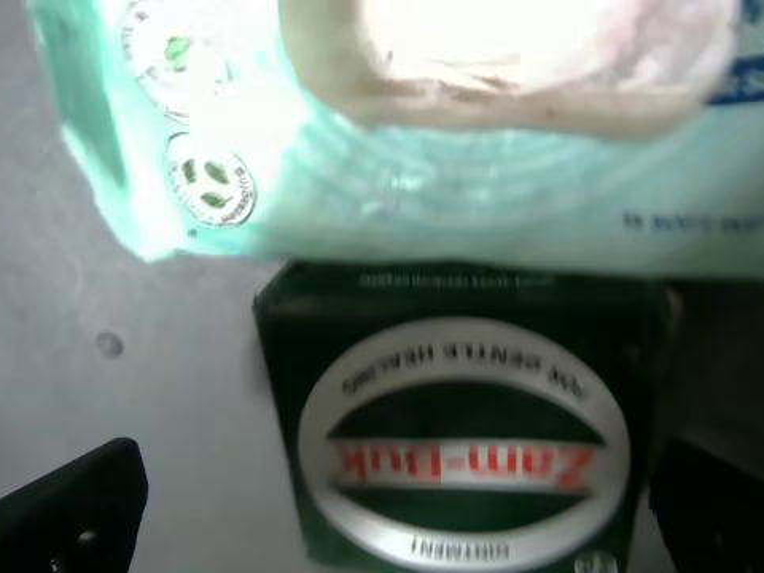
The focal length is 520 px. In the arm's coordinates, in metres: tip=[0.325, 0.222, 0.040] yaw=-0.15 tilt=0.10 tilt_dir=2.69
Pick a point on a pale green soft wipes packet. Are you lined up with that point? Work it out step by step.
Pale green soft wipes packet: pixel (441, 144)
Spot straight below the gripper: (392, 469)
Offset right in the picture ≈ 0.007 m
Offset up in the picture ≈ 0.060 m
Picture right, in the arm's axes = (cos(yaw), sin(yaw)) = (cos(-0.15), sin(-0.15)) = (0.989, -0.149)
Picture up, in the arm's axes = (-sin(yaw), cos(yaw)) = (0.149, 0.989)
Move = offset right * picture right + offset up * picture up = 0.007 * (0.989, -0.149) + 0.060 * (0.149, 0.989) = (0.016, 0.058) m
Target = tip + move = (0.325, 0.222) + (0.016, 0.058) = (0.341, 0.280) m
Distance to move = sqrt(0.016^2 + 0.058^2) = 0.060 m
Lined up (within 0.02 m)? 0.060 >= 0.02, so no
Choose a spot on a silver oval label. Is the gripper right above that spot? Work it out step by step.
Silver oval label: pixel (465, 422)
Spot straight below the gripper: (392, 469)
Offset right in the picture ≈ 0.013 m
Offset up in the picture ≈ 0.014 m
Picture right, in the arm's axes = (cos(yaw), sin(yaw)) = (cos(-0.15), sin(-0.15)) = (0.989, -0.149)
Picture up, in the arm's axes = (-sin(yaw), cos(yaw)) = (0.149, 0.989)
Move = offset right * picture right + offset up * picture up = 0.013 * (0.989, -0.149) + 0.014 * (0.149, 0.989) = (0.015, 0.012) m
Target = tip + move = (0.325, 0.222) + (0.015, 0.012) = (0.340, 0.234) m
Distance to move = sqrt(0.015^2 + 0.012^2) = 0.019 m
Lined up (within 0.02 m)? 0.019 < 0.02, so yes
